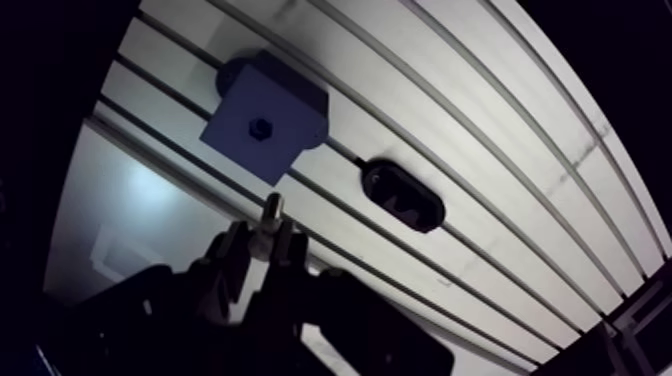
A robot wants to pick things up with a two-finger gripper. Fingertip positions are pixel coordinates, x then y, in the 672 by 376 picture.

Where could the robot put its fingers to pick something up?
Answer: [[385, 221], [434, 179]]

